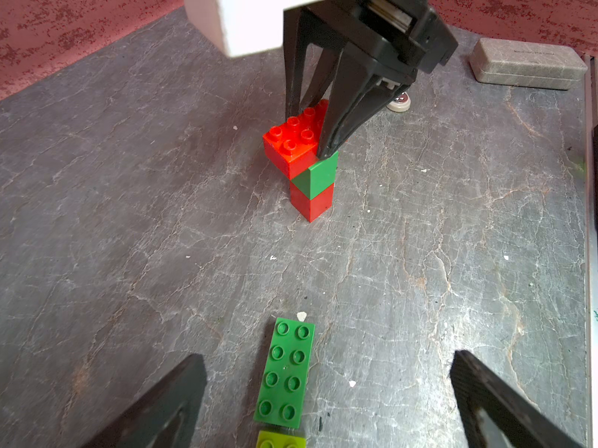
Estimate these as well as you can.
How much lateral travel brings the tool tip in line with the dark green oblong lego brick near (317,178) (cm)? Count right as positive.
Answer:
-0.9
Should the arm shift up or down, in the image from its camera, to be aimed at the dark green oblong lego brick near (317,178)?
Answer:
up
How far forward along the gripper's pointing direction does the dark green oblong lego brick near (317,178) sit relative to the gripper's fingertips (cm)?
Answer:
14.8
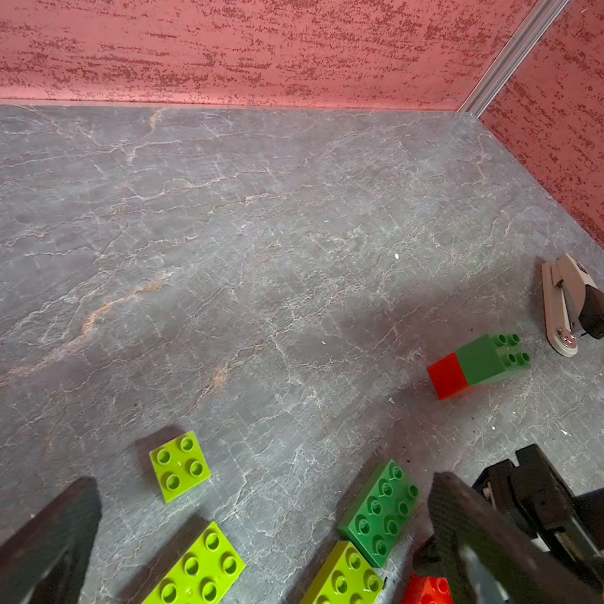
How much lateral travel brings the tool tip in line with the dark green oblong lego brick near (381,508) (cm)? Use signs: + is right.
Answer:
+8.5
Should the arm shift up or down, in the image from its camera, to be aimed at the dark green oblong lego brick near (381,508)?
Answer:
down
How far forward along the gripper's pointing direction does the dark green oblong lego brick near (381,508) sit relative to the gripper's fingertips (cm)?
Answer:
9.3
